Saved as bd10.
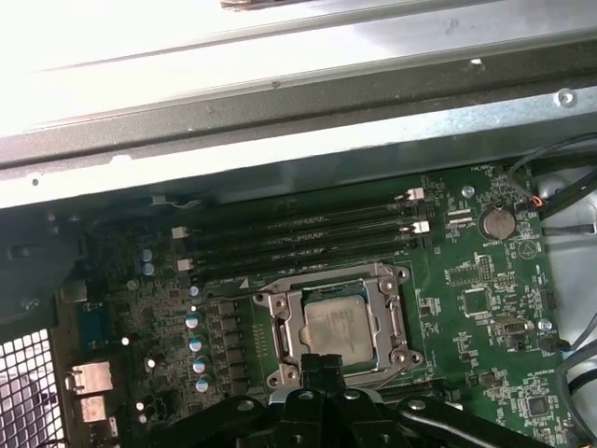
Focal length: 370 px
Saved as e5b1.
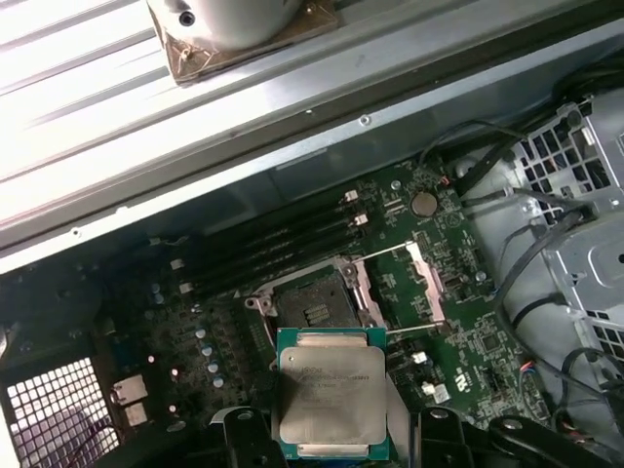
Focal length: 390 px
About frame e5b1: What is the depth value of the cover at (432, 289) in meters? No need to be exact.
Around 0.31 m.

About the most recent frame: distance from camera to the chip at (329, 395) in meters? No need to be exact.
Around 0.15 m.

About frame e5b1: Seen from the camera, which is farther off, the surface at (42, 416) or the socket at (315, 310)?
The socket at (315, 310).

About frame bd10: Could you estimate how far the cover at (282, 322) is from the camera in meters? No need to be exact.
Around 0.24 m.

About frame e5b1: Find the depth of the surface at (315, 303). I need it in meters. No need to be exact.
Around 0.31 m.

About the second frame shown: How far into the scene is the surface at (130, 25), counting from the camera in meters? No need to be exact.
Around 0.36 m.

